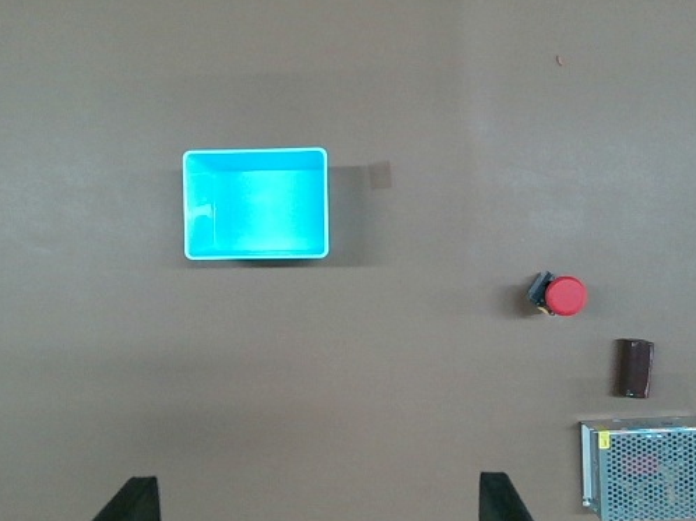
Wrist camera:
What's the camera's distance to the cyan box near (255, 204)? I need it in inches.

23.9 inches

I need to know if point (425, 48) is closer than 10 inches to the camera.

no

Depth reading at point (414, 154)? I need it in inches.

23.6 inches

